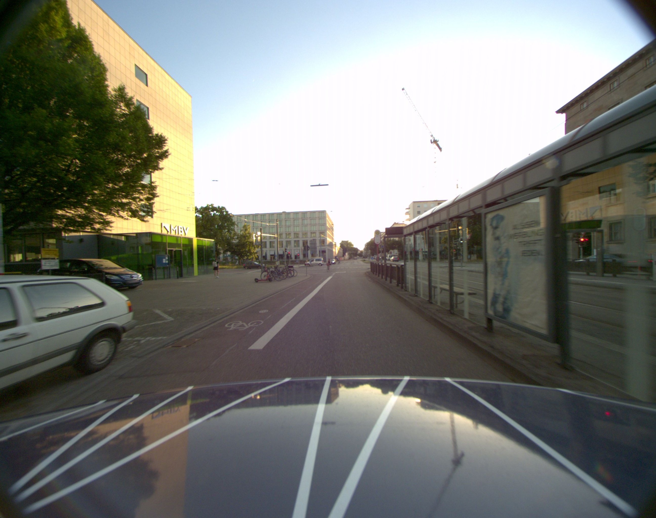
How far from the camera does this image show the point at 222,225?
60.7 metres

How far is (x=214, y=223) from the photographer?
58160mm

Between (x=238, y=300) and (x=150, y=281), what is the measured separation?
13.0 meters

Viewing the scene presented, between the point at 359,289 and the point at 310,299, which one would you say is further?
the point at 359,289

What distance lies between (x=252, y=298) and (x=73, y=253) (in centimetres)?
1724

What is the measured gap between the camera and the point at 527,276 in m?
3.07

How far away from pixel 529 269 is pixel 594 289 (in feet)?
38.5

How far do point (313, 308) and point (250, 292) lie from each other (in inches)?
204

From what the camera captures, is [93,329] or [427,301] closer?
[93,329]

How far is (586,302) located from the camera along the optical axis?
7.68 m

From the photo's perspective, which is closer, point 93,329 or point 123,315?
point 93,329

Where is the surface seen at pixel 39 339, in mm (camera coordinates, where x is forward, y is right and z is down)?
(2670, -3360, 902)

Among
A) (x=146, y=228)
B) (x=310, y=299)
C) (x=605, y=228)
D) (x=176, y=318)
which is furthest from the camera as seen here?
(x=605, y=228)

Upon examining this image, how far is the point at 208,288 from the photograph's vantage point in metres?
13.3

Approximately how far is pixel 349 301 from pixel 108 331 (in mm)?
6868

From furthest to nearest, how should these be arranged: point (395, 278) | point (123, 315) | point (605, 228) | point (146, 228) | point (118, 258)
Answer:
1. point (605, 228)
2. point (146, 228)
3. point (118, 258)
4. point (395, 278)
5. point (123, 315)

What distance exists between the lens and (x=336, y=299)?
364 inches

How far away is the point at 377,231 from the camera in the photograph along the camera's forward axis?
709 inches

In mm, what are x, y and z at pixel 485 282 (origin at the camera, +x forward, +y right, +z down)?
(3913, 2656, 360)

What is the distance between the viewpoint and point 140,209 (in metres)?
12.8

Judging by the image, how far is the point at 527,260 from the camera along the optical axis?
10.1 ft

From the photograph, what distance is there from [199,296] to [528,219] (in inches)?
456

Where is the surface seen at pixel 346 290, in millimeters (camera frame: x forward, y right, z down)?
(11888, 906, 1479)
